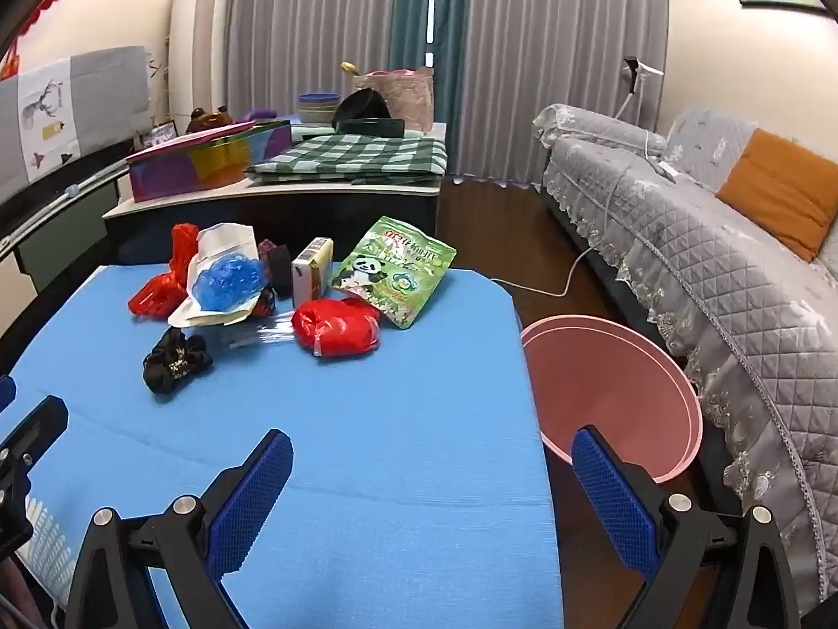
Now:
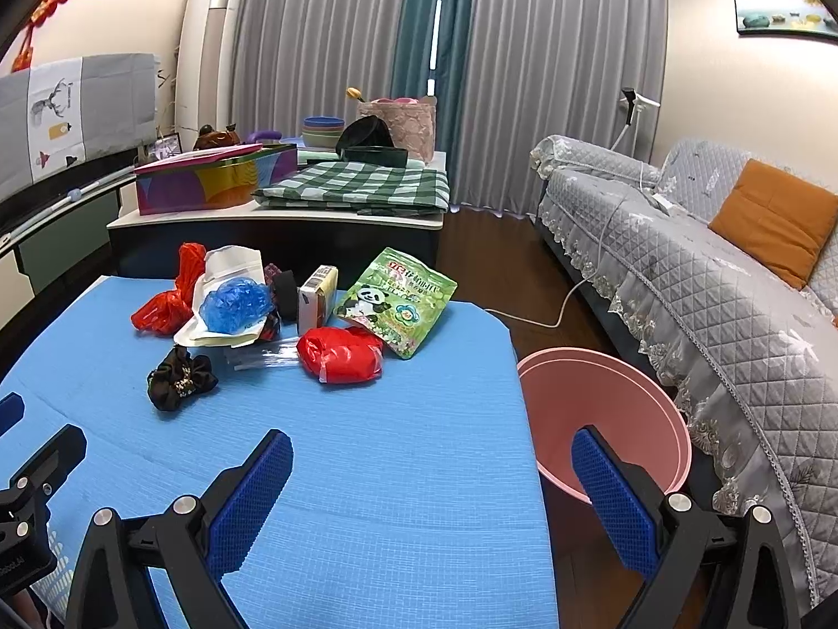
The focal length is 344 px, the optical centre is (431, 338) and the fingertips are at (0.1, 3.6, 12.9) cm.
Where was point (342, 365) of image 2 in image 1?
[337, 337]
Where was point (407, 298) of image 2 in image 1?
[404, 266]
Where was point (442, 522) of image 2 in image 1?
[444, 499]
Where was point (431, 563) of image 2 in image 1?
[434, 543]
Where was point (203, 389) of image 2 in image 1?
[198, 369]
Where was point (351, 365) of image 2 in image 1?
[347, 337]
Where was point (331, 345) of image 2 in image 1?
[326, 317]
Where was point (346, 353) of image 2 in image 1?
[341, 324]
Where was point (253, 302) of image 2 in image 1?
[245, 277]
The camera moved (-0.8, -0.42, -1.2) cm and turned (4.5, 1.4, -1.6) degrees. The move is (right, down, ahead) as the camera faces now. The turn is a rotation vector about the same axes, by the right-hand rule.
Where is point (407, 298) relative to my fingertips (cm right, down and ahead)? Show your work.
Match in image 1: (404, 266)
Lens distortion: small
Without the rotation = (404, 266) rotated by (-4.5, -1.4, 1.6) degrees = (398, 293)
Parallax in x = 398 - 407 = -9 px, too small to triangulate
Depth by eye ≈ 37.4 cm
Right of the camera = (x - centre x) * depth / focal length = (407 - 431) * 37.4 / 344 = -2.6 cm
Down from the camera = (y - centre y) * depth / focal length = (298 - 338) * 37.4 / 344 = -4.3 cm
From the fingertips = (right, down, depth) - fingertips = (-2.6, -4.3, 37.4) - (0.1, 3.6, 12.9) = (-2.7, -7.9, 24.5) cm
Would the fingertips close on that exact spot? no
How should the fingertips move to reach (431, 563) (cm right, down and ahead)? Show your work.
Match in image 1: (434, 543)
Lens distortion: too large to triangulate
Depth by eye ≈ 18.3 cm
Right of the camera ≈ 0.0 cm
Down from the camera ≈ 14.1 cm
From the fingertips = (right, down, depth) - fingertips = (0.0, 14.1, 18.3) - (0.1, 3.6, 12.9) = (-0.1, 10.5, 5.4) cm
Would the fingertips close on that exact spot? no
